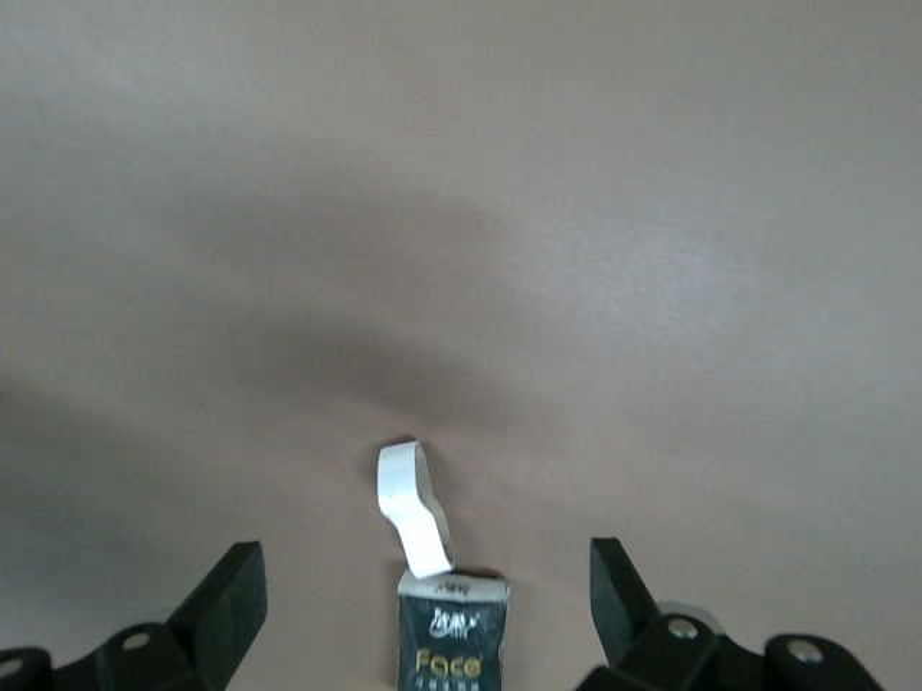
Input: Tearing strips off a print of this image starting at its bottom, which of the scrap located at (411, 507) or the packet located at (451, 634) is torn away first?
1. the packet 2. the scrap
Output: 1.
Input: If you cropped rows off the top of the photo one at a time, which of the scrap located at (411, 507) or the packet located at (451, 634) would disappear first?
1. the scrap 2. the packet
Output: 1.
